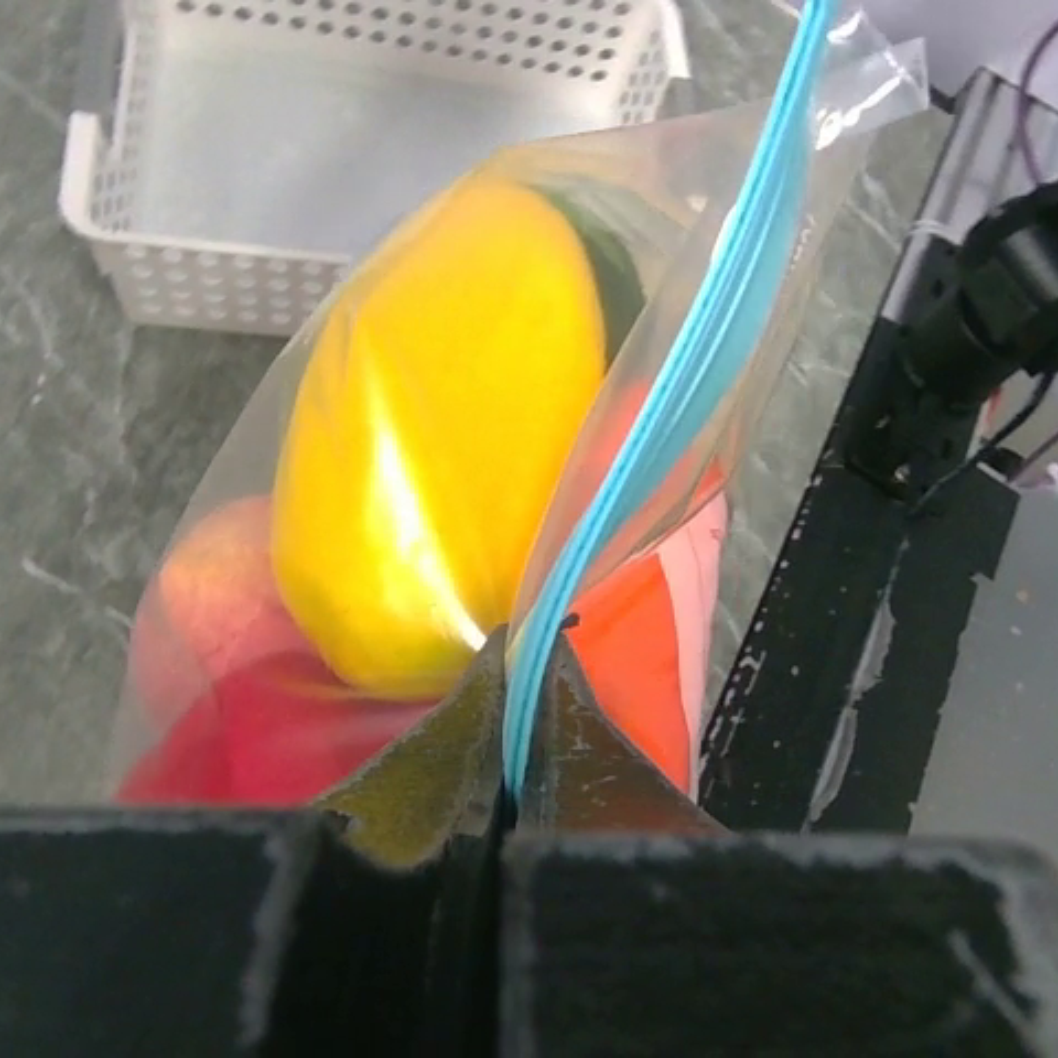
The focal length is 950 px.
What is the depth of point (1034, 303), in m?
0.475
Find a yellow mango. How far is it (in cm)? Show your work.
Pixel: (450, 380)
Edge pixels: (334, 668), (528, 188)
Size in the image = sqrt((528 - 334)^2 + (668 - 188)^2) = 518 px
Real size: about 9.7 cm
Distance from the camera = focal length * real size / size in the image = 950 * 9.7 / 518 = 17.8 cm
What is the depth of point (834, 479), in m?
0.553
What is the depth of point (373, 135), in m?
0.548
